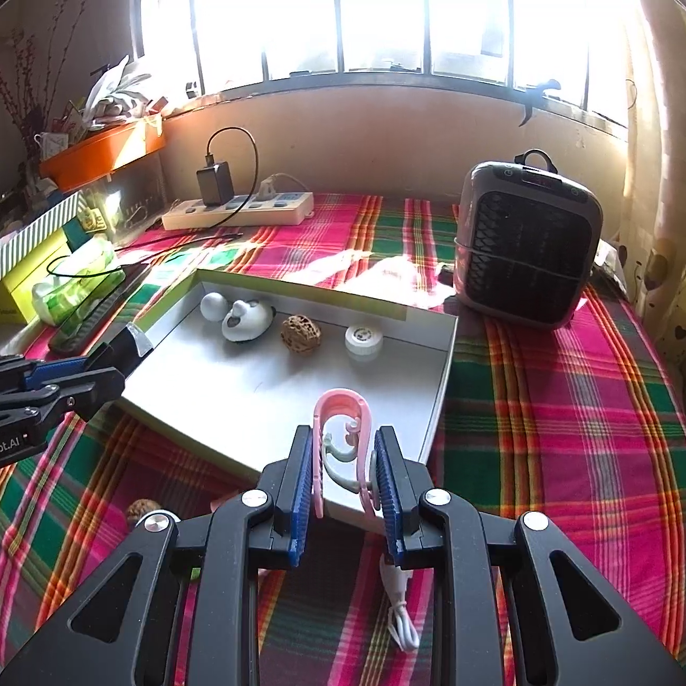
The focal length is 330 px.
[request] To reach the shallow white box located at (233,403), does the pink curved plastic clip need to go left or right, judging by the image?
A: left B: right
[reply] A: left
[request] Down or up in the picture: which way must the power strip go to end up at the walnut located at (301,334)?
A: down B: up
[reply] A: down
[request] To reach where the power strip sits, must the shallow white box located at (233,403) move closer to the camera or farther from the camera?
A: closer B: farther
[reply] B: farther
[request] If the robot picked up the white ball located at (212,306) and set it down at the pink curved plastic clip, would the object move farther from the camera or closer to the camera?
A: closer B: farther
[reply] A: closer
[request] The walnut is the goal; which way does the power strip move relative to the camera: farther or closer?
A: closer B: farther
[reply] A: closer
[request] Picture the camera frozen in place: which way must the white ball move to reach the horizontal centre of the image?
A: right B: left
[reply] A: right
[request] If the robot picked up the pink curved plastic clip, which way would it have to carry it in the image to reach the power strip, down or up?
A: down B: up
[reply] B: up
